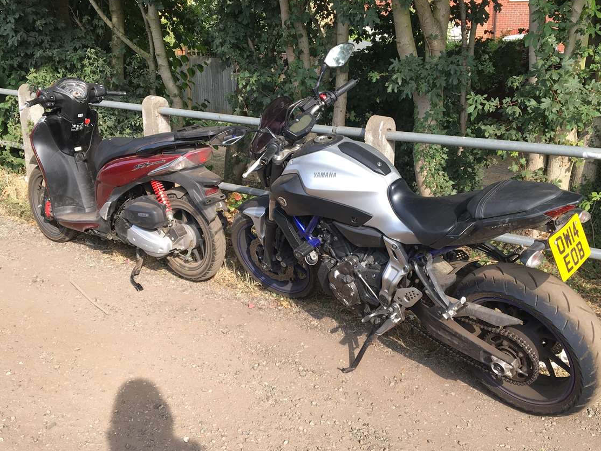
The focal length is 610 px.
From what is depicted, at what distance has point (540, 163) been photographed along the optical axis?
15.8ft

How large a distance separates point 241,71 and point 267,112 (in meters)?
2.82

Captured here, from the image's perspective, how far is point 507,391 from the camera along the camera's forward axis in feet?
9.99

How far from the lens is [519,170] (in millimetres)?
4831

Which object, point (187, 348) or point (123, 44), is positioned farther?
point (123, 44)

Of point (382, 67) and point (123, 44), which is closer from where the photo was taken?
point (382, 67)

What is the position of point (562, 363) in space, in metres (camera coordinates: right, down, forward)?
(1.25, 0.66, 2.86)

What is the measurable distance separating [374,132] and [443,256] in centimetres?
126

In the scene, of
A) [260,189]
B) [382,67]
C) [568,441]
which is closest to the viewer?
[568,441]

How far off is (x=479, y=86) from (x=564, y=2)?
1.20 meters

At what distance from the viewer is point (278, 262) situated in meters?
4.11

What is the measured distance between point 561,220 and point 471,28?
3.56m

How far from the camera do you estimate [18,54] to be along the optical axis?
784cm

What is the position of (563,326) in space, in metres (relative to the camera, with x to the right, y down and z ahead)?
(1.17, 0.45, 2.66)

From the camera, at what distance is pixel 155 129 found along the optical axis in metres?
5.43

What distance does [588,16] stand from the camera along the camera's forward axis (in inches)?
177

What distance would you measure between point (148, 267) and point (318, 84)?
87.4 inches

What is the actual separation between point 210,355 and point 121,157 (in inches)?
68.8

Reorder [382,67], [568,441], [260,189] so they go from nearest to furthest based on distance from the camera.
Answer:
[568,441] < [260,189] < [382,67]

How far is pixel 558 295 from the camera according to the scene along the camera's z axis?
2.70 meters

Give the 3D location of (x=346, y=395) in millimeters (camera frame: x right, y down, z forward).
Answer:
(244, 895, 3197)

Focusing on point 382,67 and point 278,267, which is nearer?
point 278,267

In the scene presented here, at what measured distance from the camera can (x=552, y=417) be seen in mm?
2971
